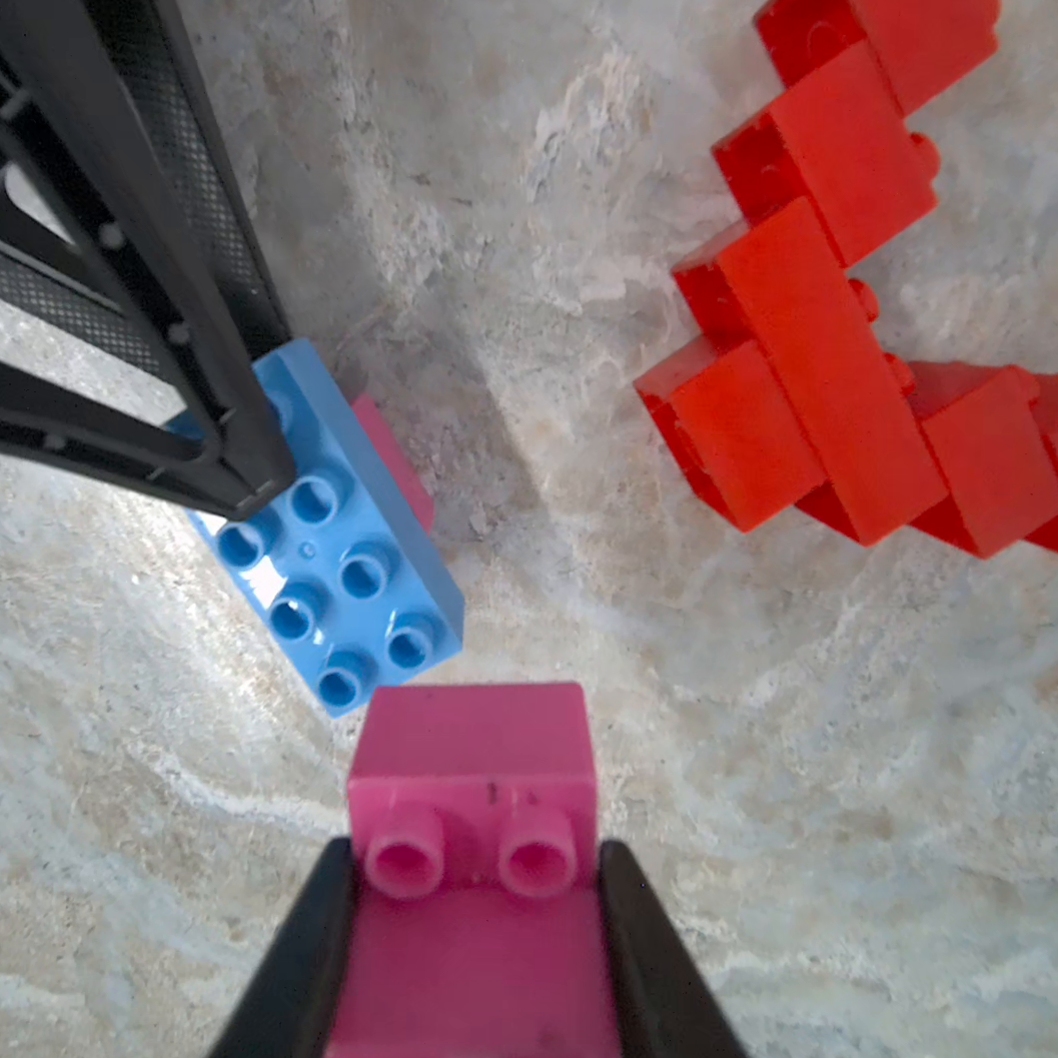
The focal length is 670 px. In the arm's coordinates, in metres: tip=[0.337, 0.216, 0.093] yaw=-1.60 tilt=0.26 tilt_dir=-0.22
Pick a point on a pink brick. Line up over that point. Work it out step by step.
Pink brick: at (473, 753)
Going straight down, the gripper lands at: (497, 877)
Error right in the image: about -0.004 m
Error up in the image: about 0.019 m
Image right, in the arm's axes = (cos(yaw), sin(yaw)) = (cos(-1.60), sin(-1.60)) = (-0.029, -1.000)
Image up, in the arm's axes = (-sin(yaw), cos(yaw)) = (1.000, -0.029)
Move = error right * image right + error up * image up = -0.004 * (-0.029, -1.000) + 0.019 * (1.000, -0.029) = (0.019, 0.003) m
New position = tip + move = (0.337, 0.216) + (0.019, 0.003) = (0.356, 0.219) m
Distance to move = sqrt(0.019^2 + 0.003^2) = 0.019 m
Lined up to begin with (within 0.02 m)? 0.019 < 0.02, so yes
